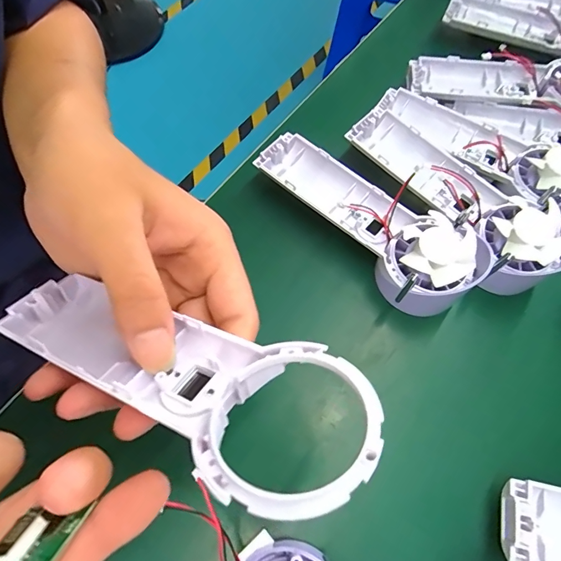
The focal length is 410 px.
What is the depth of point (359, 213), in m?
0.267
